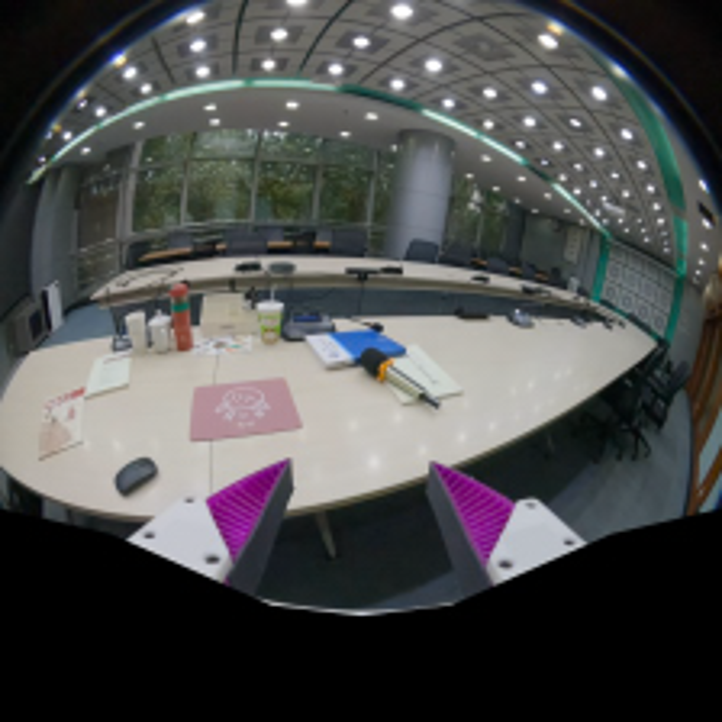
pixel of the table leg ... x=323, y=536
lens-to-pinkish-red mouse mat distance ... 2 feet.
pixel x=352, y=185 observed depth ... 17 feet.
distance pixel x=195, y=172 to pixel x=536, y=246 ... 33 feet.
